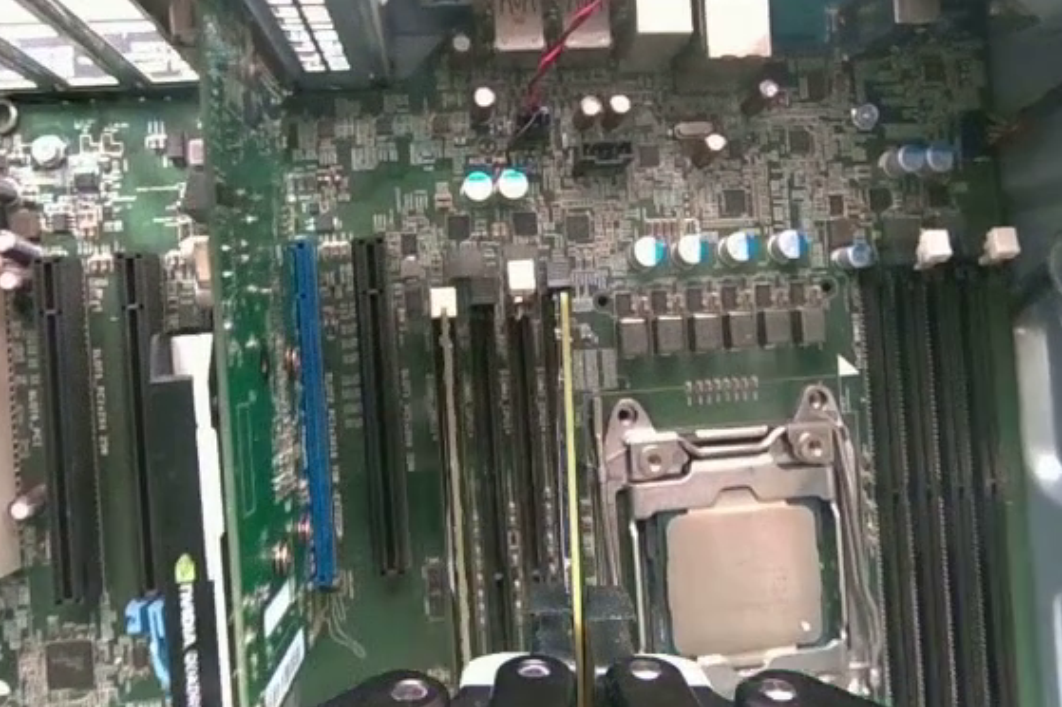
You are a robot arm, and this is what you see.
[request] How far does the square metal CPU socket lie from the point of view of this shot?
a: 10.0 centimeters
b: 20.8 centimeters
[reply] b
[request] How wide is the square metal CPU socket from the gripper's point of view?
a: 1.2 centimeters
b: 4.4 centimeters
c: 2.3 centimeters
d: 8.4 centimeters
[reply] b
